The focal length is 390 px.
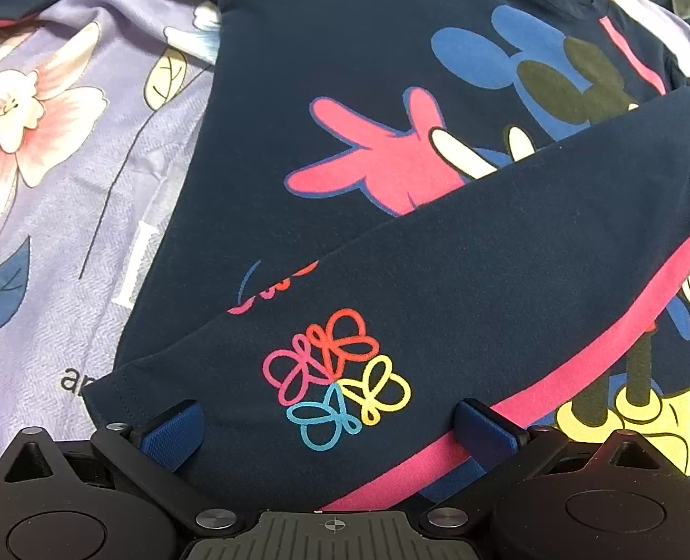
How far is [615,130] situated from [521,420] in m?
0.203

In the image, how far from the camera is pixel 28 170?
0.162 meters

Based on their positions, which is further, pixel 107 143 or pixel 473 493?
pixel 107 143

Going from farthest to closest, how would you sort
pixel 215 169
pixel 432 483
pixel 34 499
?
pixel 215 169
pixel 432 483
pixel 34 499

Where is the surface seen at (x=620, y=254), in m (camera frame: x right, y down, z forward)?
(0.147, -0.016, 0.174)

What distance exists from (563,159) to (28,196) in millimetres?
291

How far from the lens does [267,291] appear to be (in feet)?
0.497

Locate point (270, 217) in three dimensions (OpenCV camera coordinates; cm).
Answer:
(-3.1, -2.6, 16.2)

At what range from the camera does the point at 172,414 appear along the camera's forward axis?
0.109 metres

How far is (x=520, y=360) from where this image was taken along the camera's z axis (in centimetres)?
15.1

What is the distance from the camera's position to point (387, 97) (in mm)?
186

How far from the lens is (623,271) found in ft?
0.560

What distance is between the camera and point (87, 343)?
0.142 m

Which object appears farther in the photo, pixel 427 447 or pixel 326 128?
pixel 326 128

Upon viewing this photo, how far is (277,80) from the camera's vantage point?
183 mm

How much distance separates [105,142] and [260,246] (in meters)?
0.110

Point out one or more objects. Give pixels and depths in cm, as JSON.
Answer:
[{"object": "navy shirt", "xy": [500, 278], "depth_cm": 16.1}, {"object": "lilac bedsheet", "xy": [26, 246], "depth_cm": 14.8}]

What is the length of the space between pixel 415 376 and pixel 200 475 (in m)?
0.090
